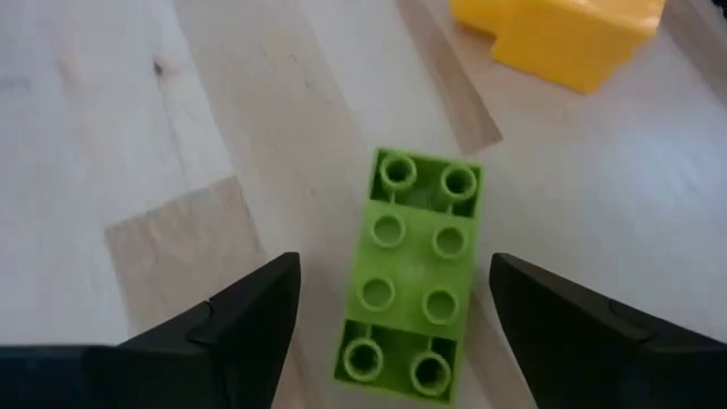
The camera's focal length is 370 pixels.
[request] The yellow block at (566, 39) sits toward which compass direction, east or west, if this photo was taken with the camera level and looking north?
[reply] east
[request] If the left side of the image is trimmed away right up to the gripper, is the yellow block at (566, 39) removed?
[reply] no
